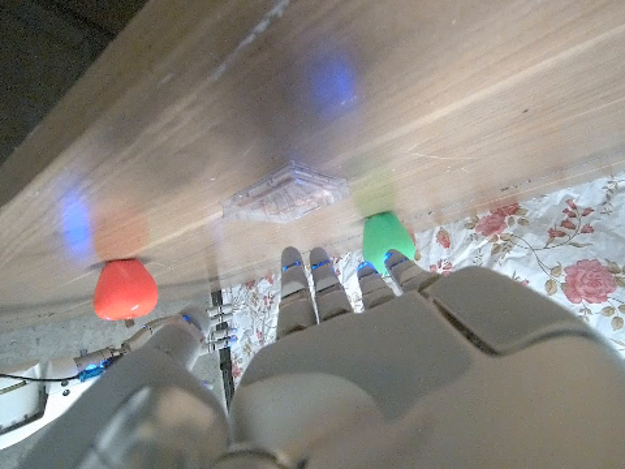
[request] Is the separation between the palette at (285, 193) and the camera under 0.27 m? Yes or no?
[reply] Yes
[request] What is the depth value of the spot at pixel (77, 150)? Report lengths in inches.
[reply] Roughly 4.9 in
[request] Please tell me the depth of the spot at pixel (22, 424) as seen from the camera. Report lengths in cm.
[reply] Roughly 38.4 cm
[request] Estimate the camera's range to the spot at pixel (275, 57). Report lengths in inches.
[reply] Roughly 3.9 in
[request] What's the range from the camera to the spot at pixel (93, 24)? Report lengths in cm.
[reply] Roughly 96.6 cm
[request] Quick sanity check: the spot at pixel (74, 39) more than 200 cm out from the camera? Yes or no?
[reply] No
